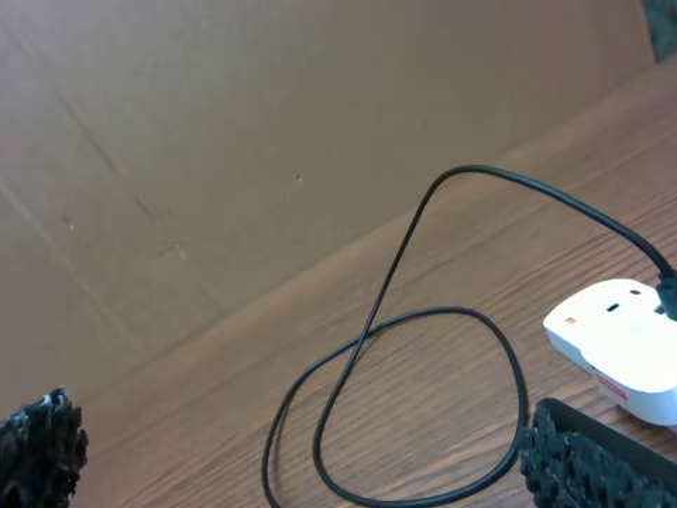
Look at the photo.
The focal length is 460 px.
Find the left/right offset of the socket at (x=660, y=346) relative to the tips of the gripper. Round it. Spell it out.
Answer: seventeen centimetres right
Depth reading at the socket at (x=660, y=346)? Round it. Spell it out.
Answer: twenty-one centimetres
